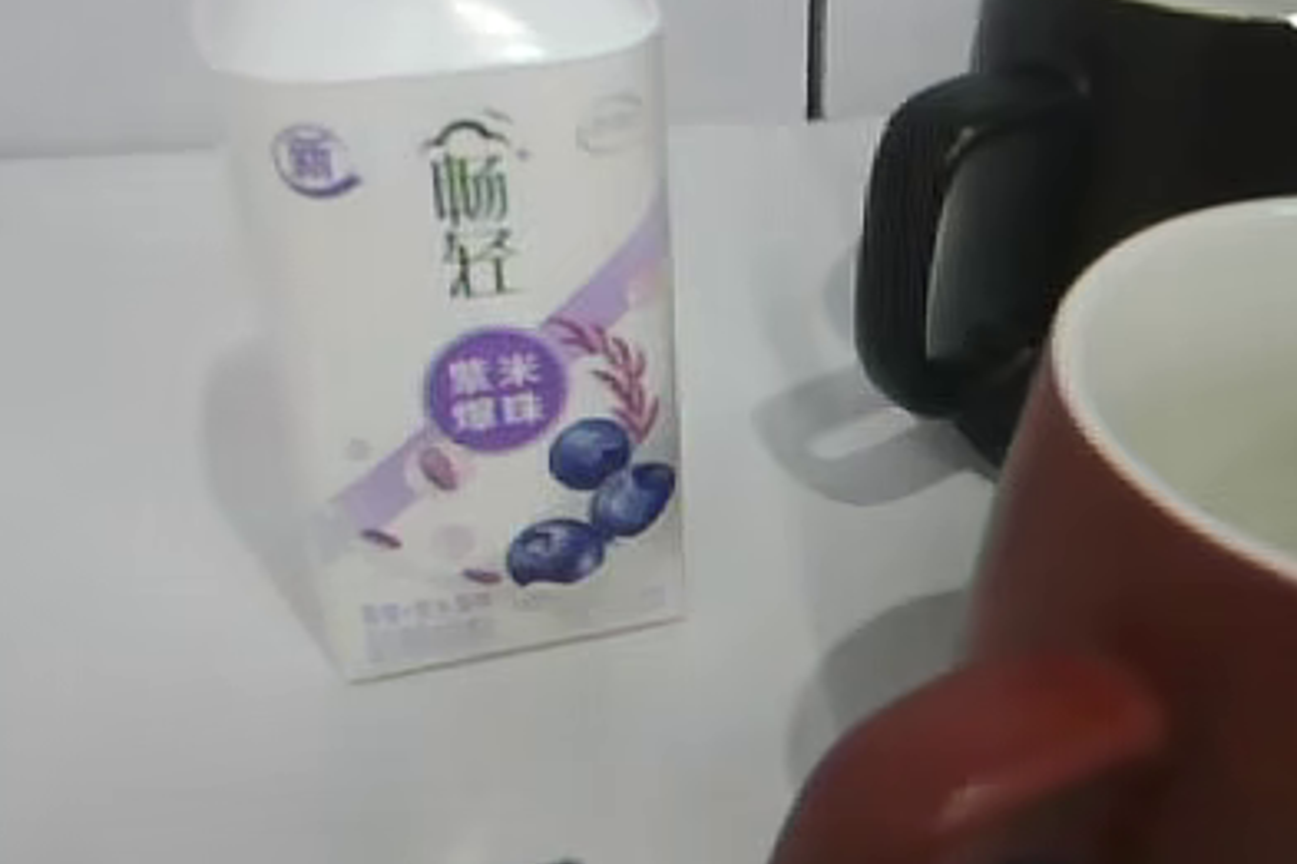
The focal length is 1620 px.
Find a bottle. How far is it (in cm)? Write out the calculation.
Location: (428, 41)
Endpoints: (253, 255), (663, 175)
Size in the image = sqrt((663 - 253)^2 + (255 - 175)^2) = 418 px
True size ≈ 5.3 cm
Distance from the camera = focal length * true size / size in the image = 1620 * 5.3 / 418 = 20.5 cm
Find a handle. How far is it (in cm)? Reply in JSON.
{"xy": [994, 743], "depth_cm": 14.0}
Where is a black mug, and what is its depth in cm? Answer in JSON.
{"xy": [1206, 31], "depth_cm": 22.9}
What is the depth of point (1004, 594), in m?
0.166
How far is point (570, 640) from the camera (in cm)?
24.9
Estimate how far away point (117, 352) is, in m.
0.319
